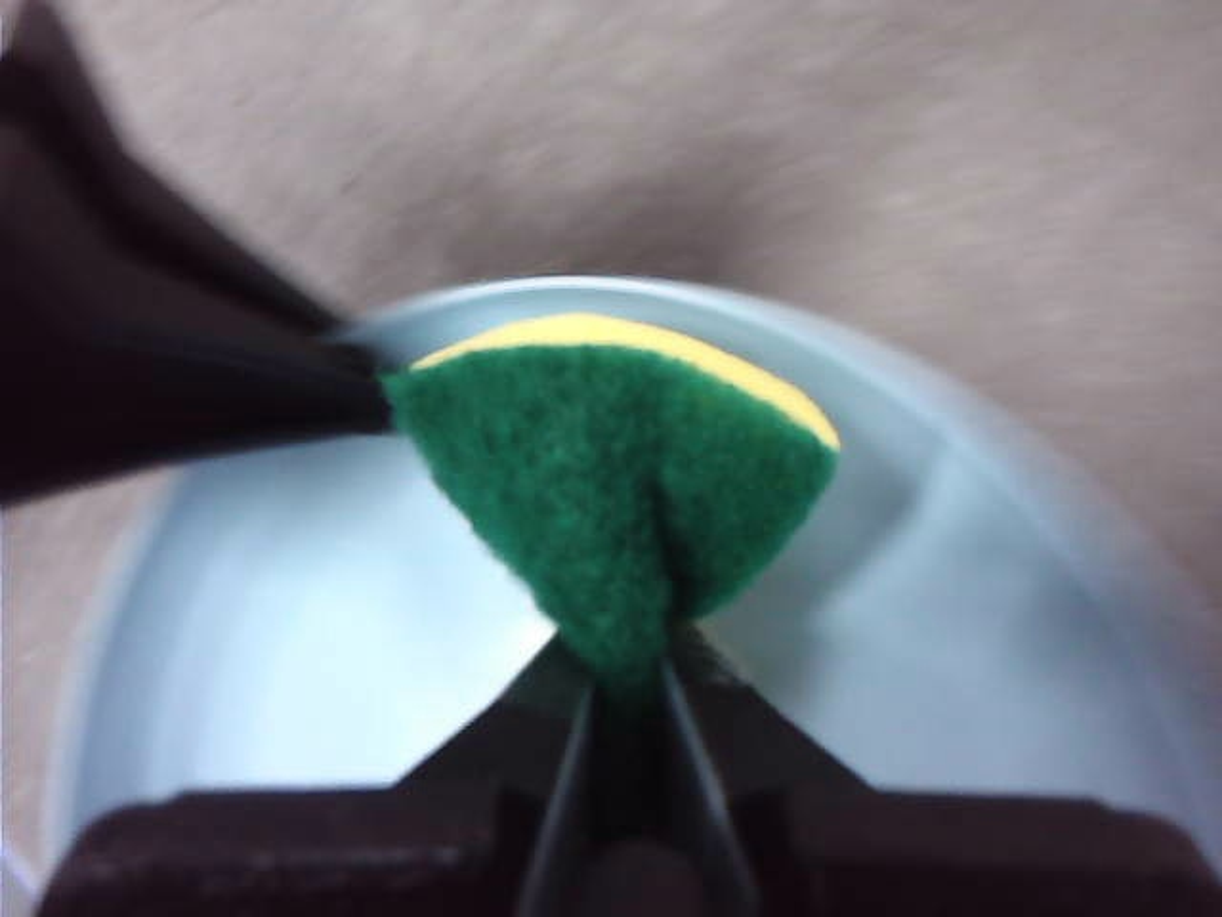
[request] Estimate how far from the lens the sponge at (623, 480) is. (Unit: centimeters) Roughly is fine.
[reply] It's roughly 14 cm from the lens.
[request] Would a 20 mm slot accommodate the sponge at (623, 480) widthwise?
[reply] No
